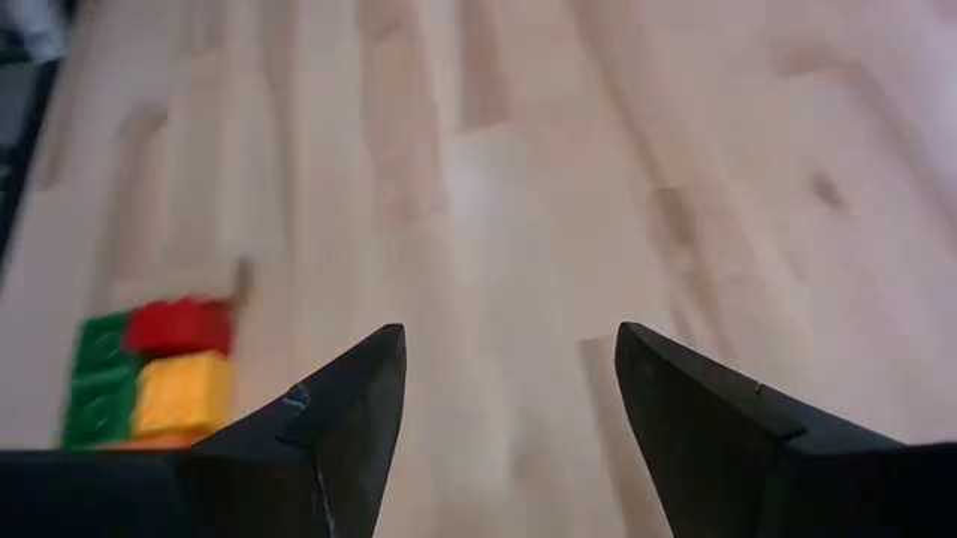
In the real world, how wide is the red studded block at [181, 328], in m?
0.025 metres.
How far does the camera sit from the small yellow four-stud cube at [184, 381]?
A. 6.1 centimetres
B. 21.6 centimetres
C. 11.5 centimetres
B
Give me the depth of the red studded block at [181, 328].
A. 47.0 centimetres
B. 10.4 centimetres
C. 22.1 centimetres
C
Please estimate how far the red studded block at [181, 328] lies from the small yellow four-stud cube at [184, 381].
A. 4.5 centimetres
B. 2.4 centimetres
B
